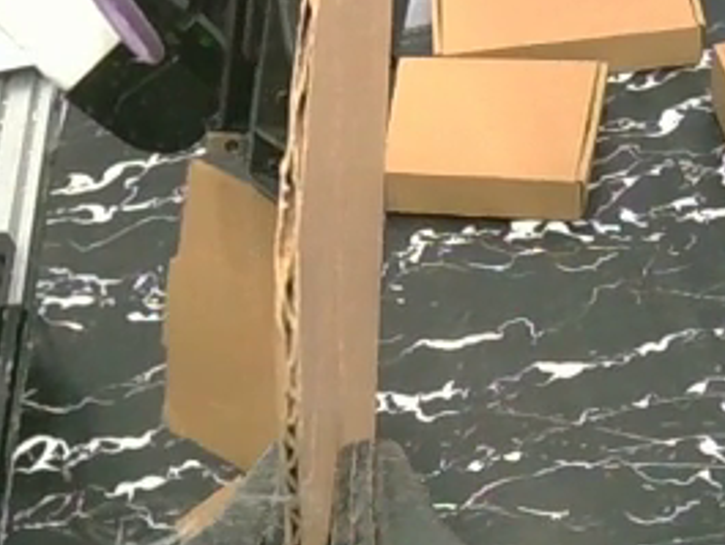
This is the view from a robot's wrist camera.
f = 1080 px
### which one is more distant point (584, 157) or point (510, 469)
Format: JSON
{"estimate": "point (584, 157)"}

### What distance is point (668, 351) from the camera at in centimeters? Format: JSON
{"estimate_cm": 64.1}

### I need the actual distance from point (482, 401) to point (575, 253), not the on-screen one. Answer in centimeters. Format: JSON
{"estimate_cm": 13.2}

### Which one is closer to the lens, point (575, 253) or point (679, 434), in this image? Format: JSON
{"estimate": "point (679, 434)"}

### What's the z-distance of point (573, 302) from the camera in centimeters? Format: JSON
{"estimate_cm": 68.1}

